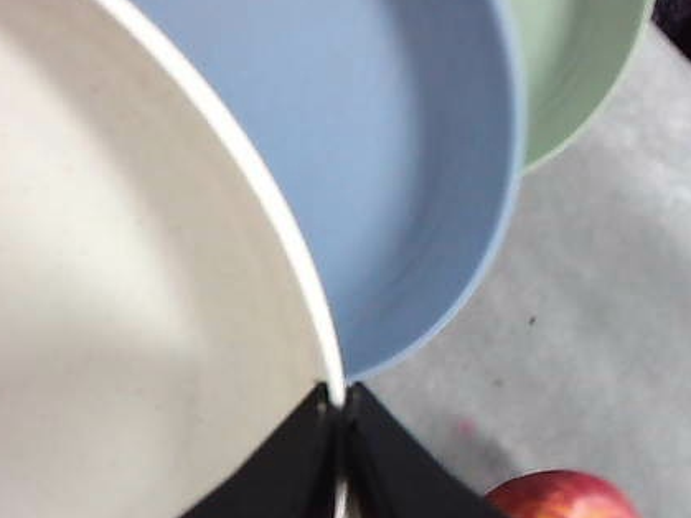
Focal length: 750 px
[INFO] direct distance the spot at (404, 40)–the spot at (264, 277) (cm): 13.5
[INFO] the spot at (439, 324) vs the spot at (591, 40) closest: spot at (439, 324)
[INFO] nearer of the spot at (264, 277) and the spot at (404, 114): spot at (264, 277)
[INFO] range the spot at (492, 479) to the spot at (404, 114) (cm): 20.8
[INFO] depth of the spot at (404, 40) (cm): 24.5
